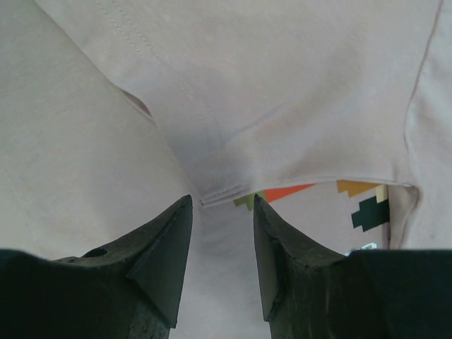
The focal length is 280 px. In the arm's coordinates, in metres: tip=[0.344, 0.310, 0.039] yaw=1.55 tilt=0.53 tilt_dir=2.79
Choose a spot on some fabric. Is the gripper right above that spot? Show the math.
Fabric: pixel (277, 93)
Spot straight below the gripper: (216, 186)
Gap right in the image: about 0.033 m
Gap up in the image: about 0.055 m
Image right, in the arm's axes = (cos(yaw), sin(yaw)) = (cos(1.55), sin(1.55)) = (0.021, 1.000)
Image up, in the arm's axes = (-sin(yaw), cos(yaw)) = (-1.000, 0.021)
Move = gap right * image right + gap up * image up = 0.033 * (0.021, 1.000) + 0.055 * (-1.000, 0.021) = (-0.054, 0.034) m
New position = tip + move = (0.344, 0.310) + (-0.054, 0.034) = (0.290, 0.344) m
Distance to move = sqrt((-0.054)^2 + 0.034^2) = 0.064 m
Lined up (within 0.02 m)? 0.064 >= 0.02, so no
